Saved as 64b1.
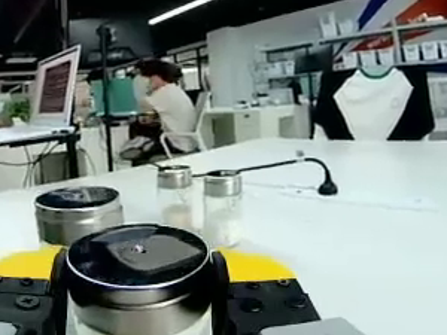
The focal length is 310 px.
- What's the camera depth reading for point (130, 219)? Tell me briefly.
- Close to 47 centimetres.
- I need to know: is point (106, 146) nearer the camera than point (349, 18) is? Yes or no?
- yes
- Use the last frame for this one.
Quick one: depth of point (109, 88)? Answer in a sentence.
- That's 194 centimetres.
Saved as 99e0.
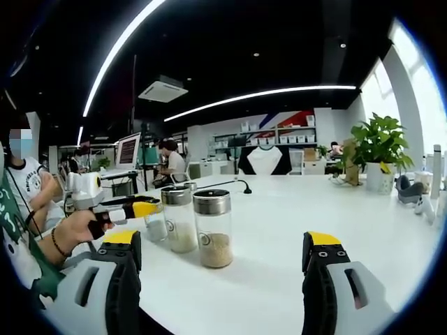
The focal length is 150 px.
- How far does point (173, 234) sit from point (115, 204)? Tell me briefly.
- Just about 15 centimetres.
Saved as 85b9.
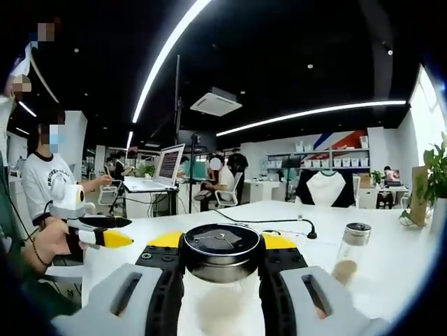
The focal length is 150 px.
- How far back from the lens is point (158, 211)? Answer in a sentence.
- It's 220 centimetres away.
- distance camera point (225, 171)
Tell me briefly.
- Depth: 241 centimetres.
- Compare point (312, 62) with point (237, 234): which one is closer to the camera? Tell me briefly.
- Looks like point (237, 234).
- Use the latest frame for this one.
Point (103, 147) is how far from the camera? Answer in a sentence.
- Point (103, 147) sits about 402 centimetres away.
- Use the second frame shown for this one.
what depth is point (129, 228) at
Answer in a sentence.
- The camera is 31 centimetres from point (129, 228).
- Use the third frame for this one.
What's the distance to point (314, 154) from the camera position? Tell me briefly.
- Roughly 431 centimetres from the viewpoint.
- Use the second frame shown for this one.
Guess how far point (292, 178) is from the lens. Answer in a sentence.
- I'd estimate 92 centimetres.
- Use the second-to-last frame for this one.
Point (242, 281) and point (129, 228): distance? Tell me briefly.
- About 32 centimetres, straight-line.
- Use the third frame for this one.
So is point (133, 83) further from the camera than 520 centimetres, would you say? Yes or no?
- no
